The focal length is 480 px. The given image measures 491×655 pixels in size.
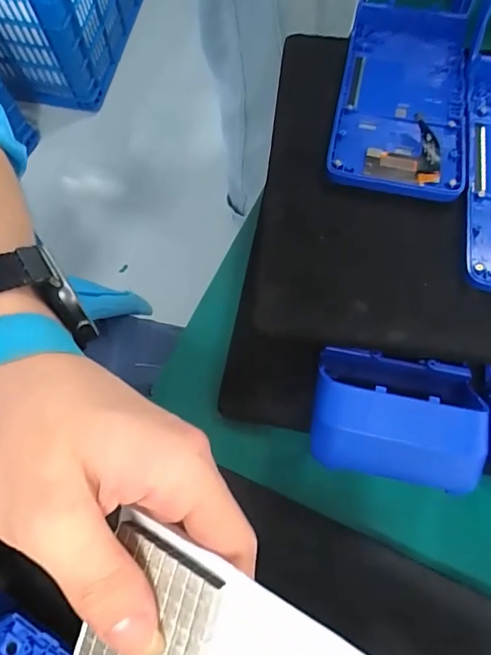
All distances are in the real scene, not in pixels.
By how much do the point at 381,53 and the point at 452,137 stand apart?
0.098 metres

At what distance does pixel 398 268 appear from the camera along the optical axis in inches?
10.33

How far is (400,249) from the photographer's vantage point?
0.874ft

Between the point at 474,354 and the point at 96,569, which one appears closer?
the point at 96,569

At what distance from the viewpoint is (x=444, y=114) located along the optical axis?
0.988 feet

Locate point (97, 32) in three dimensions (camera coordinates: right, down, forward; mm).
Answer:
(-392, -780, 1238)

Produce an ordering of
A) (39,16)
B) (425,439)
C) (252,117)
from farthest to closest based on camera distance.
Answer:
(39,16)
(252,117)
(425,439)

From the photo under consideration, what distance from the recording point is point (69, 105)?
1.299 metres

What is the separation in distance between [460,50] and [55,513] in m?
0.375

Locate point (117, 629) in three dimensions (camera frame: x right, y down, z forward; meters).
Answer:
(-0.043, 0.101, 0.167)

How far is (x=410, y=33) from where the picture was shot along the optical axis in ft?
1.121

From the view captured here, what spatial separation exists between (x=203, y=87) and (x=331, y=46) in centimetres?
91.9

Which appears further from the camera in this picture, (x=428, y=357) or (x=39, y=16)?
(x=39, y=16)

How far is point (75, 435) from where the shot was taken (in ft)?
0.554

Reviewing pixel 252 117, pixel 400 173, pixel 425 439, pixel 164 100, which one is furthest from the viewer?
pixel 164 100

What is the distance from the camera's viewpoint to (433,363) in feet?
0.838

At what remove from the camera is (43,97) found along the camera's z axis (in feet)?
4.211

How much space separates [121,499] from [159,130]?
1294 mm

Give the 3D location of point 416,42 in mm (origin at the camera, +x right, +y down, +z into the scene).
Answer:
(124, -206, 337)

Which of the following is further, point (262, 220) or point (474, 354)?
point (262, 220)

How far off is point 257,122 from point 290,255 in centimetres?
64.2

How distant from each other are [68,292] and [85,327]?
1.9cm

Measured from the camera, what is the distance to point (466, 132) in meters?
0.293
